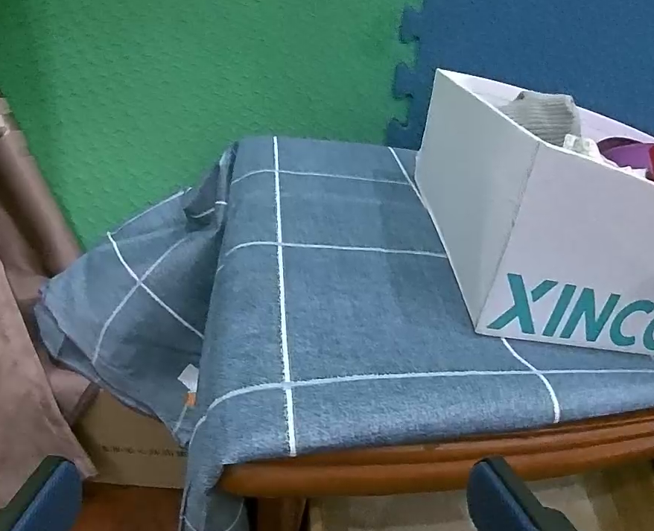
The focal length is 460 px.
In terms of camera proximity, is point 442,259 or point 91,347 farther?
point 91,347

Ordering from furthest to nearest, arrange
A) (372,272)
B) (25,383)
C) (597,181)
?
(25,383) → (372,272) → (597,181)

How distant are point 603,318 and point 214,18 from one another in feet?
1.641

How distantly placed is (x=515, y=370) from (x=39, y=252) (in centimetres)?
58.8

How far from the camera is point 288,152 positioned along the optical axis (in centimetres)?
45.4

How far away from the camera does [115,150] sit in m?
0.548

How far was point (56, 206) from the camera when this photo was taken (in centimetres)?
54.0

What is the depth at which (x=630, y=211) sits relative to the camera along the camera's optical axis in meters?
0.201

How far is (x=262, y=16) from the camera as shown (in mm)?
485

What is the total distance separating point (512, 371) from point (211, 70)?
1.565 feet

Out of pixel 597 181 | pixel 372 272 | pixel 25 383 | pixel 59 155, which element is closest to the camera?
pixel 597 181

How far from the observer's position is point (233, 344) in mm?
220

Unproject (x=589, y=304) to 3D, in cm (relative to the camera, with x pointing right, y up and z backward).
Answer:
(15.3, -1.7, -23.5)

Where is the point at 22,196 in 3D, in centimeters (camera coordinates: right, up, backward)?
(-40.1, 10.7, -51.2)

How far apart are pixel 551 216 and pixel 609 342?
0.108 meters

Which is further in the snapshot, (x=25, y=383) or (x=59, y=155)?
(x=59, y=155)

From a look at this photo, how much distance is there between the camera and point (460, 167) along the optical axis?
0.985ft

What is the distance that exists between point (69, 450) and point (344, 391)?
493 mm

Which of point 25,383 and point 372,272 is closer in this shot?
point 372,272

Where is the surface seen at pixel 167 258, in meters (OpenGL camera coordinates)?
(-0.166, 0.010, -0.460)

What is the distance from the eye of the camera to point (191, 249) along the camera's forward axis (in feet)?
1.507

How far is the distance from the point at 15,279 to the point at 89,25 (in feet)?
1.150

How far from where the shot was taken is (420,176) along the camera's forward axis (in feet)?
1.357
